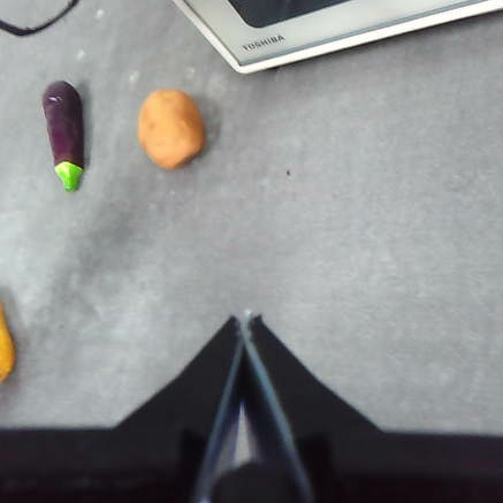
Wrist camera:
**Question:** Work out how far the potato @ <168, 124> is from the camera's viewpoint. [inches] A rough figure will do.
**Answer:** 19

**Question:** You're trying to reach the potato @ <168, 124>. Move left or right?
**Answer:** left

